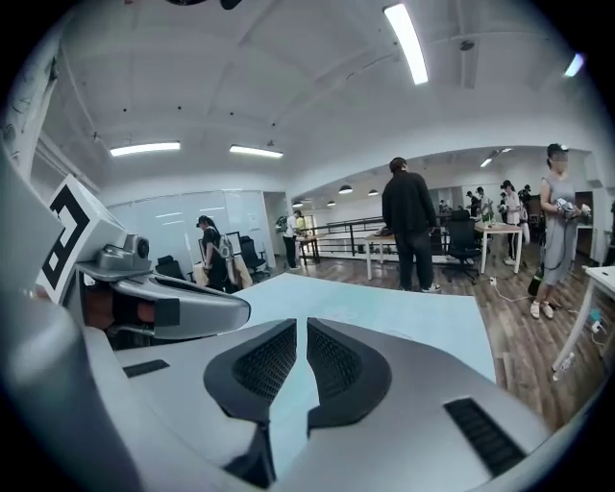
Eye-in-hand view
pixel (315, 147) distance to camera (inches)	138
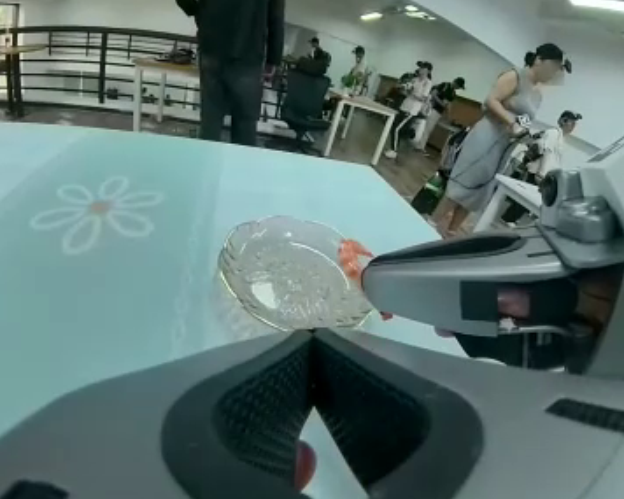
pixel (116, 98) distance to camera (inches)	97
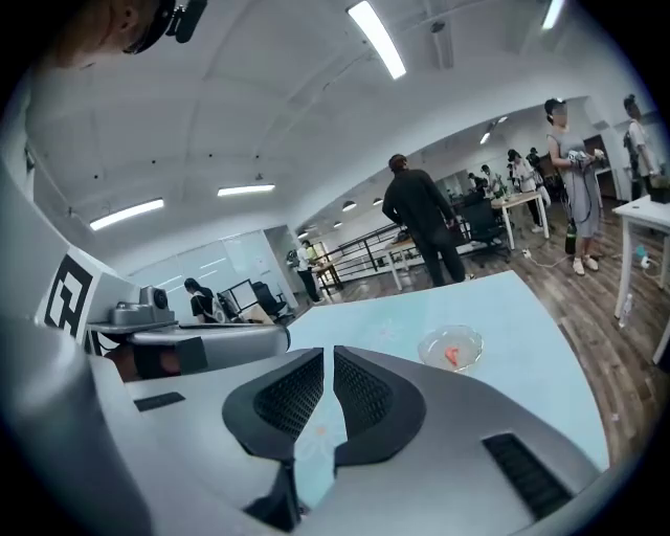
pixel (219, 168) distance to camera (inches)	97
